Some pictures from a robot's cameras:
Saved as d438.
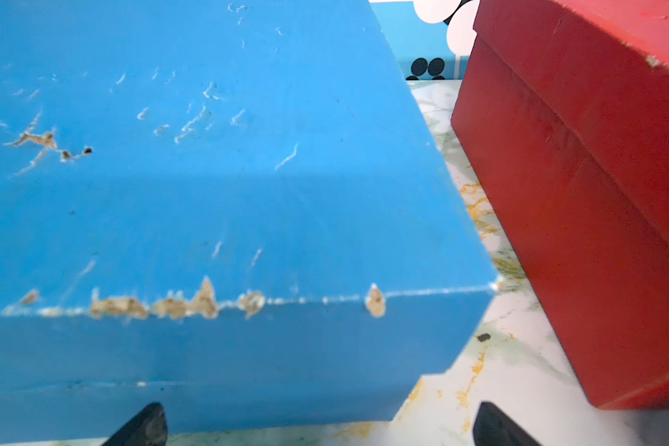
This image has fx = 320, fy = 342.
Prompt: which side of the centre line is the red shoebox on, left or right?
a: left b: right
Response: b

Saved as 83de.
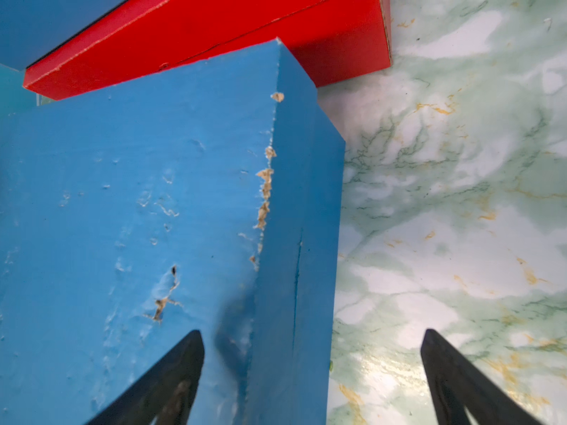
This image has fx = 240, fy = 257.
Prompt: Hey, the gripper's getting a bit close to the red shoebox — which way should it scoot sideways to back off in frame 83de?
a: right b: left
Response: a

